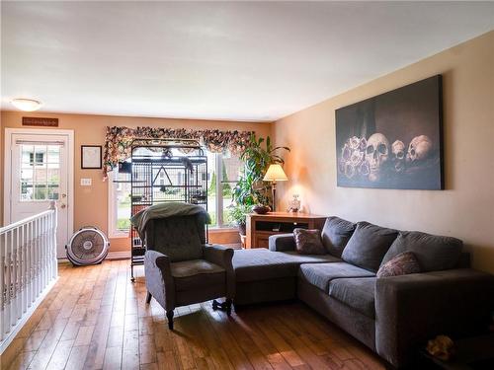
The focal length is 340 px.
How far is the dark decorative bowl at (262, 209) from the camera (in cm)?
508.6
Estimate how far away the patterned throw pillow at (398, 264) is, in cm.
265.0
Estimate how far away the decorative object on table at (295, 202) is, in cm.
533.8
